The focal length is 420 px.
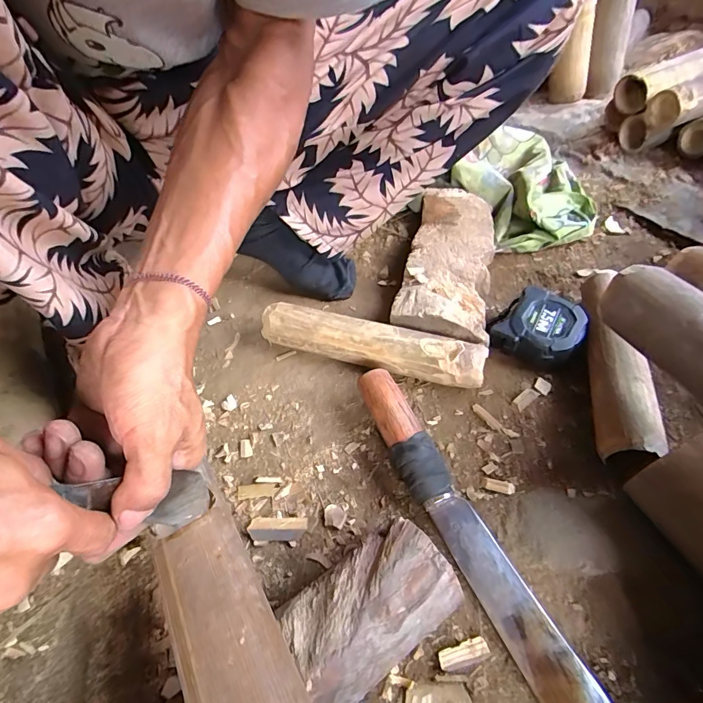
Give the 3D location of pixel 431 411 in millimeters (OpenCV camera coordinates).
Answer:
(81, 64, 432)

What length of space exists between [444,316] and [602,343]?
0.511 feet

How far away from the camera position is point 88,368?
0.231m

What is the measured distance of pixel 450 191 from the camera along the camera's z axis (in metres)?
0.625

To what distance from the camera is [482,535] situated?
332 millimetres

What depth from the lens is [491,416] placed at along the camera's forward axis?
1.397ft

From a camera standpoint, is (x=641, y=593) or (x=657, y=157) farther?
(x=657, y=157)

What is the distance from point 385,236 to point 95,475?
0.553m

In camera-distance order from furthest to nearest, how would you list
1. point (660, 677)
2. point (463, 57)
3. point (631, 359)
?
point (631, 359) > point (463, 57) > point (660, 677)

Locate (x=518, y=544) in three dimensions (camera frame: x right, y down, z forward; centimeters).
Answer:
(13.0, 15.2, 32.6)

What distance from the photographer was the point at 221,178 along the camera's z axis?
0.261m

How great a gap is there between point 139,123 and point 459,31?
27.4 centimetres

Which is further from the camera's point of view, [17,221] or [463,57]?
[463,57]

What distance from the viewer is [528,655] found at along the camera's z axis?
0.284m

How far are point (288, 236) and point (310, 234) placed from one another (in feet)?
0.157

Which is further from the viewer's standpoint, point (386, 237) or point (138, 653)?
point (386, 237)

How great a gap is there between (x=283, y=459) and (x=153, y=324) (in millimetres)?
224

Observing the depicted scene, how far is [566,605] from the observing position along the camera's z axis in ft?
0.994

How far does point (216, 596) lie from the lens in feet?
0.761

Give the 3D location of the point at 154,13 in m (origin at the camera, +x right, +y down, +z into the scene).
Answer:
(-0.105, -0.180, 0.228)

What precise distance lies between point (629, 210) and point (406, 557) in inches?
24.14

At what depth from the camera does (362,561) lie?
0.951 ft

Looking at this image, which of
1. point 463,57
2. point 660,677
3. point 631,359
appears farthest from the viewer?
point 631,359
